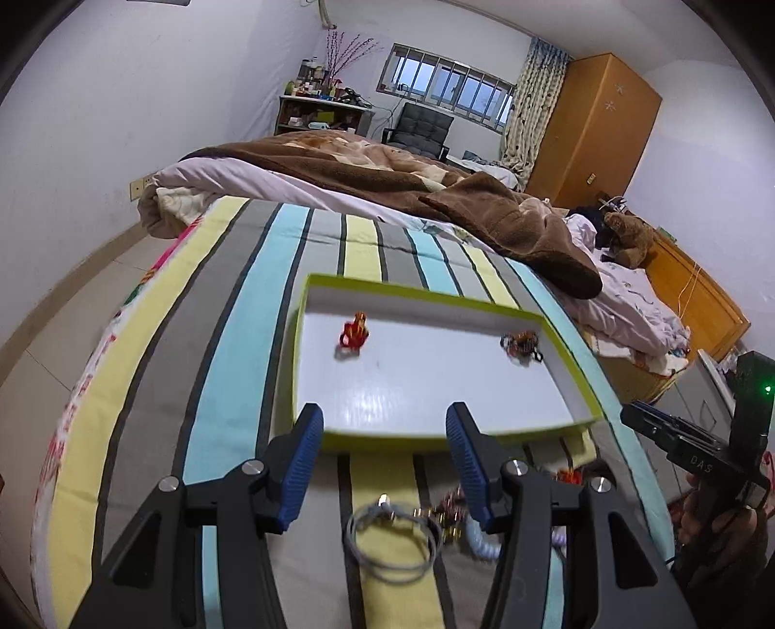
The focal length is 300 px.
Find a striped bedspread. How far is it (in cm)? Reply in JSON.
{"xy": [184, 387], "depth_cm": 17.0}
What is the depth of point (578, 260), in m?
0.589
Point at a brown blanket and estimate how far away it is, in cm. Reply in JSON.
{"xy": [418, 186], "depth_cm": 81.3}
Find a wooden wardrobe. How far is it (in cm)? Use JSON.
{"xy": [598, 125], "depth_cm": 127.3}
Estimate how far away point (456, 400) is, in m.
0.236
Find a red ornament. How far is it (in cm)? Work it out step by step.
Location: (353, 337)
Edge pixels: (349, 349), (362, 312)
Size in pixels = sqrt((362 - 349)**2 + (349 - 312)**2) = 39 px
True size ~ 3.3 cm
Distance from the camera = focal length * true size / size in pixels = 300 * 3.3 / 39 = 25.4 cm
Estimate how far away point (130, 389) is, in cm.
15.0
